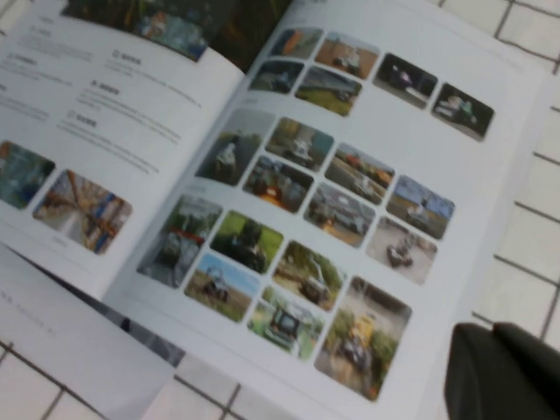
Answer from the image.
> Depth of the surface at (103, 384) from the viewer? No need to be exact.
33 centimeters
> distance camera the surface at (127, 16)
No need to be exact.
44 centimeters
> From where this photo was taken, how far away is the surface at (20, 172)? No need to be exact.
39 centimeters
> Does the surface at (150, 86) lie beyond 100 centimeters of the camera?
no
